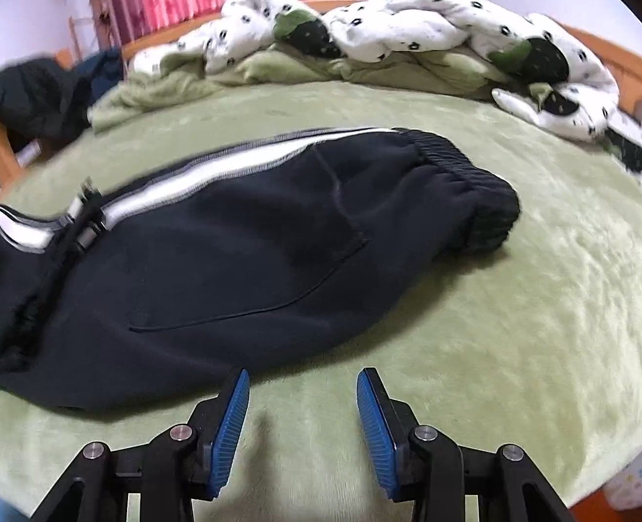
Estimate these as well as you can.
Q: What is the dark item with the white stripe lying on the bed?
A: It is a pair of black pants.
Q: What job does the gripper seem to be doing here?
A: Handling or folding clothing
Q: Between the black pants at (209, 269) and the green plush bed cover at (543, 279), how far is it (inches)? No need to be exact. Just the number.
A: 10
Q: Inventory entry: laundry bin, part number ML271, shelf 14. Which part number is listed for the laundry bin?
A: The part number listed is ML271.
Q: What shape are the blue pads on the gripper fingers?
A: They are narrow, elongated rectangles.
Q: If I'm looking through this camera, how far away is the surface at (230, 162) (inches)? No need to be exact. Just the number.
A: 11
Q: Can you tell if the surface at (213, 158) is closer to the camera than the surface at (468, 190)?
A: no
